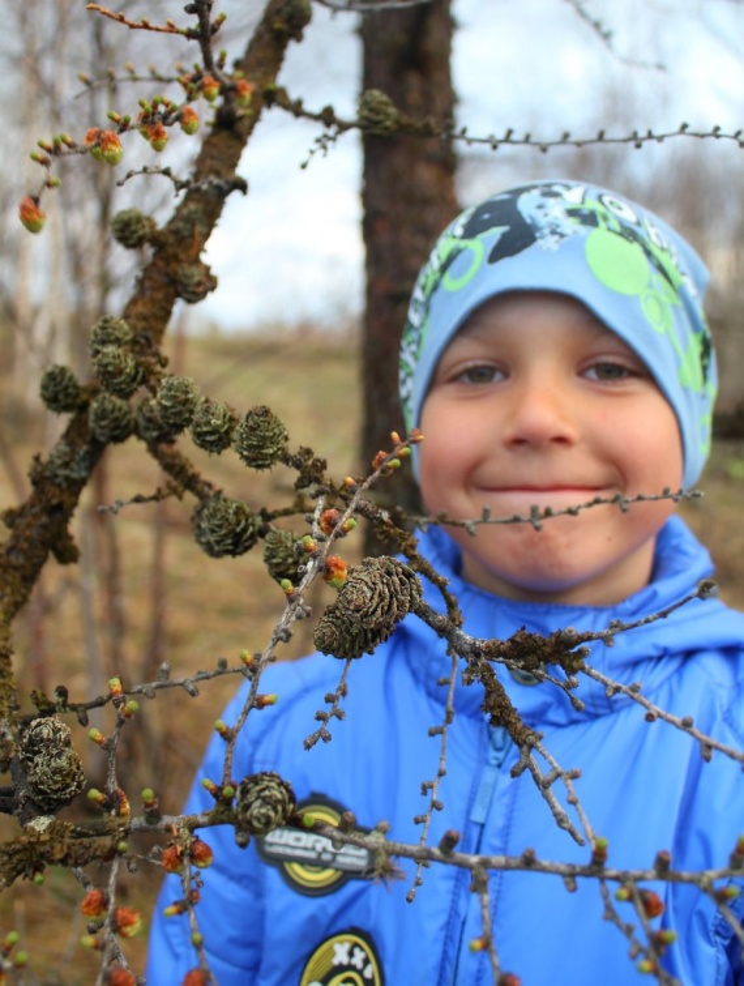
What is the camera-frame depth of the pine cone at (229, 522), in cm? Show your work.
Edges: (193, 525), (258, 525)
Actual span across the line of sight ≈ 2.2 cm
Apparent span = 258 − 193 = 65 px
Focal length ≈ 830 px
Depth = focal length × actual span ÷ apparent span = 830 × 2.2 ÷ 65 = 28.1 cm
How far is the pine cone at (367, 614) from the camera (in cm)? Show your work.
Edges: (406, 565), (324, 655)
Actual span across the line of sight ≈ 2.9 cm
Apparent span = √((406 − 324)² + (655 − 565)²) = 122 px
Depth = focal length × actual span ÷ apparent span = 830 × 2.9 ÷ 122 = 19.7 cm
